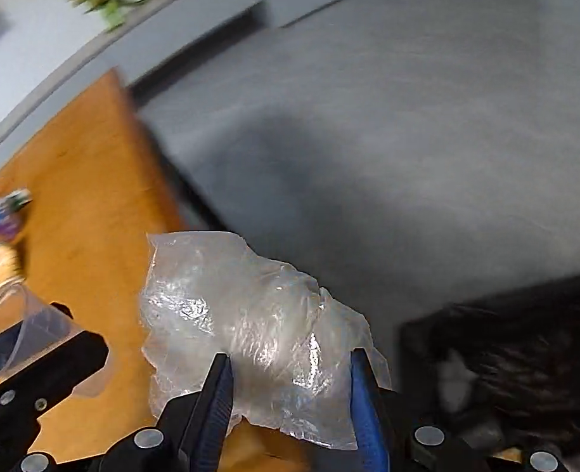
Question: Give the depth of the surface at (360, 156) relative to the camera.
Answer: The z-distance from the camera to the surface at (360, 156) is 89.6 centimetres.

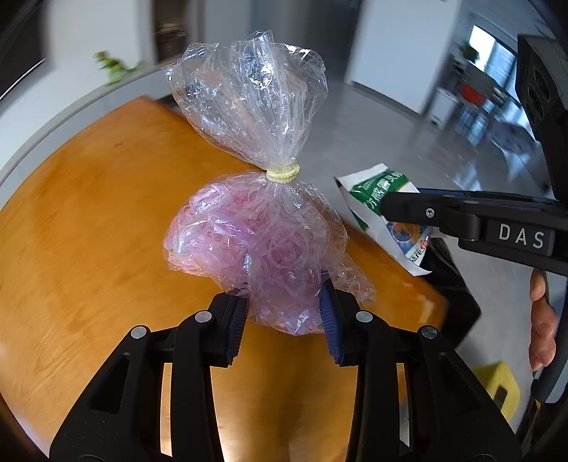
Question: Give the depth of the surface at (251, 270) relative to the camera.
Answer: The z-distance from the camera to the surface at (251, 270) is 9.7 centimetres.

